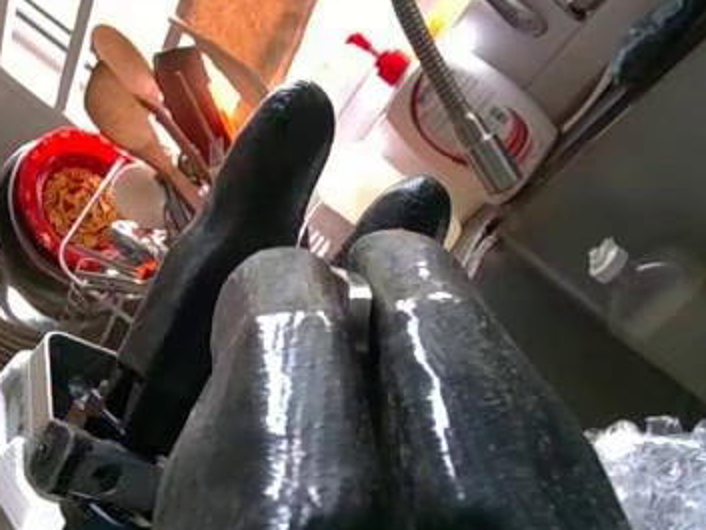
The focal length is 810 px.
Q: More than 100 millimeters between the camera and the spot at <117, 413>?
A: Yes
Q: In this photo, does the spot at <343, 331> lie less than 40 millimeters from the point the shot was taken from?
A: No
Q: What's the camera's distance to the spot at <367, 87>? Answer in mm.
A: About 683 millimeters
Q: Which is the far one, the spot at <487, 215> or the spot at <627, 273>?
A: The spot at <487, 215>
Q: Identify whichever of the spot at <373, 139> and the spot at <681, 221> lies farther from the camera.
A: The spot at <373, 139>
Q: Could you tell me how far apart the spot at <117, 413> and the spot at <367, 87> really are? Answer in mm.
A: About 535 millimeters
